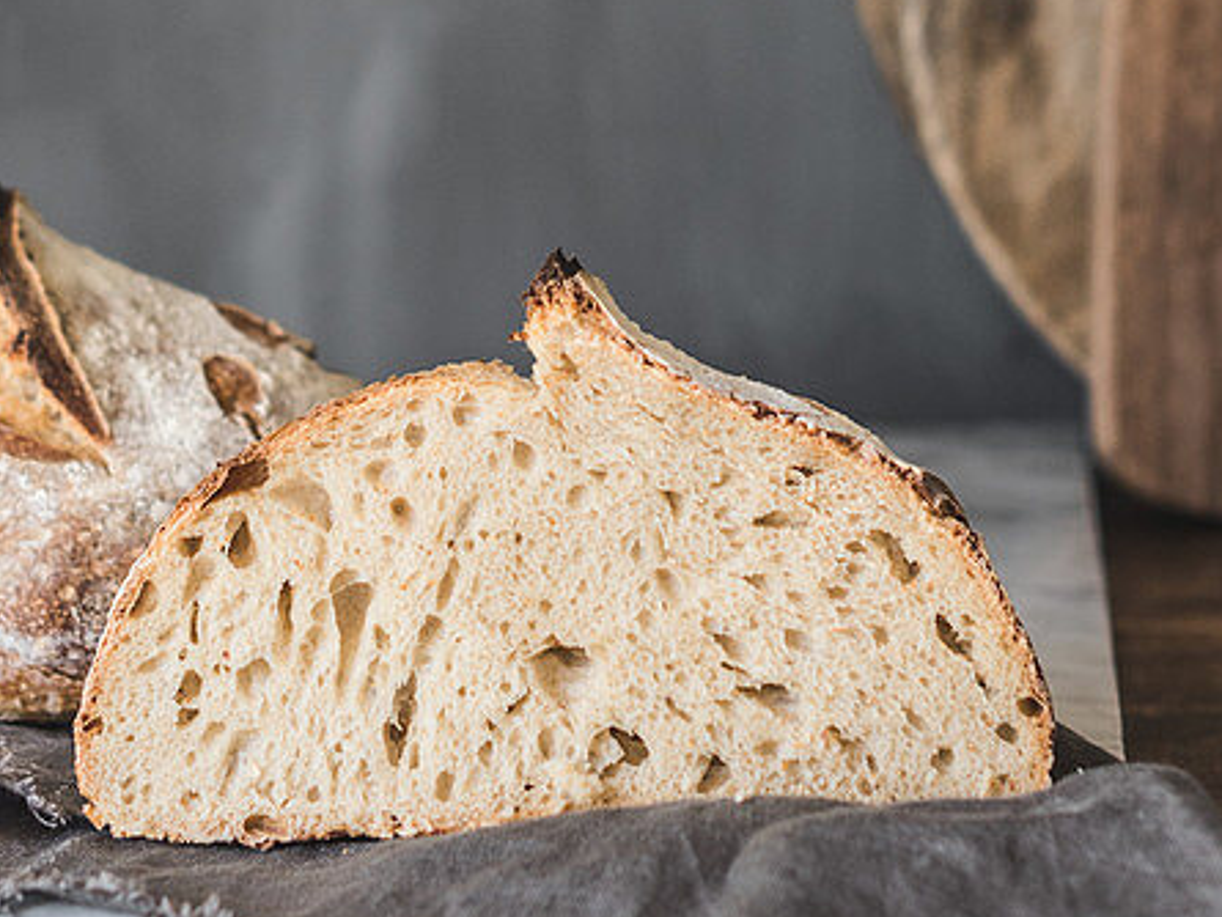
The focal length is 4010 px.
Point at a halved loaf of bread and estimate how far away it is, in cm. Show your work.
Position in the image: (556, 608)
Edge pixels: (102, 635), (992, 583)
Span in the image = √((992 − 102)² + (635 − 583)²) = 892 px
True span ≈ 19.3 cm
Distance from the camera = focal length × true span ÷ span in the image = 4010 × 19.3 ÷ 892 = 86.8 cm
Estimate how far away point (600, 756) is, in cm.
86.8
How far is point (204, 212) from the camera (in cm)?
140.7
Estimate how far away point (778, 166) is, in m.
1.401
